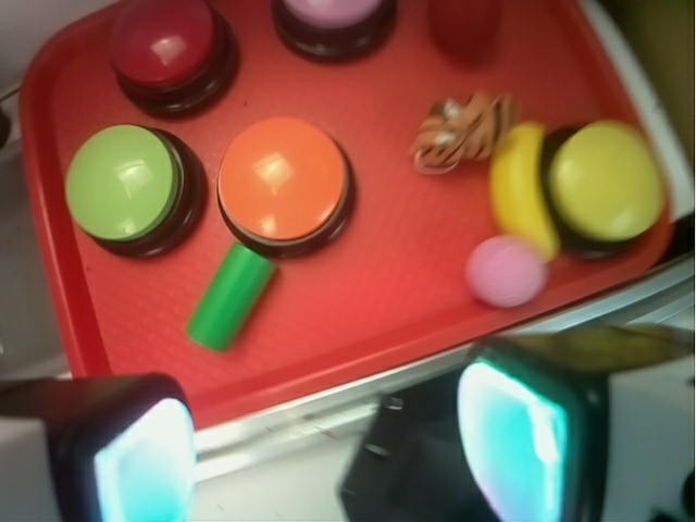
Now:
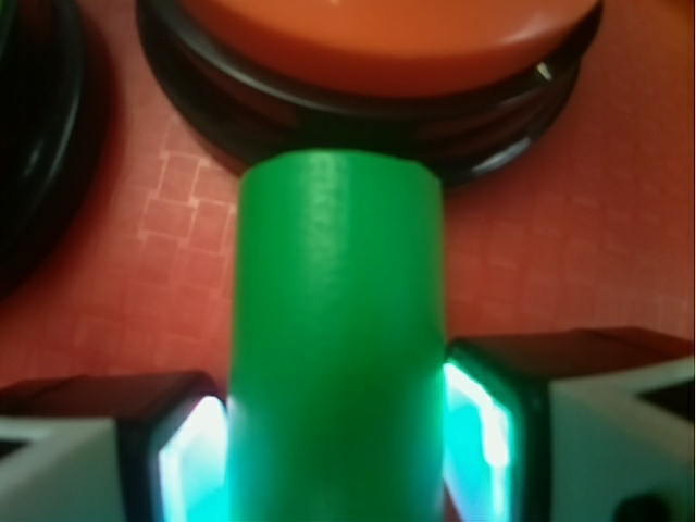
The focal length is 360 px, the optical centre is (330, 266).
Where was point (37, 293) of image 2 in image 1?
[172, 253]
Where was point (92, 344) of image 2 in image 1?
[186, 272]
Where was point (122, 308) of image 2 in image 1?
[197, 264]
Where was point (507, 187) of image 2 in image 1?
[318, 259]
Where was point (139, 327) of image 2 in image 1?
[200, 271]
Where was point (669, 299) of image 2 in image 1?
[363, 309]
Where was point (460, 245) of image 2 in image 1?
[297, 273]
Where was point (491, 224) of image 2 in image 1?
[309, 269]
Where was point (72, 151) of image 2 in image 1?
[194, 218]
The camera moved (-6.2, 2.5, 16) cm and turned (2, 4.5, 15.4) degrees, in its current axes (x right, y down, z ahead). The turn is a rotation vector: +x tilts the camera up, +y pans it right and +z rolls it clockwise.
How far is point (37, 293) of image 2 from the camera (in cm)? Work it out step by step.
Match in image 1: (172, 253)
Lens distortion: too large to triangulate
Depth by eye: about 6.8 cm
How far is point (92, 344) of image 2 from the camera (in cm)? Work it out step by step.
Match in image 1: (186, 272)
Lens distortion: too large to triangulate
Depth by eye: about 6.7 cm
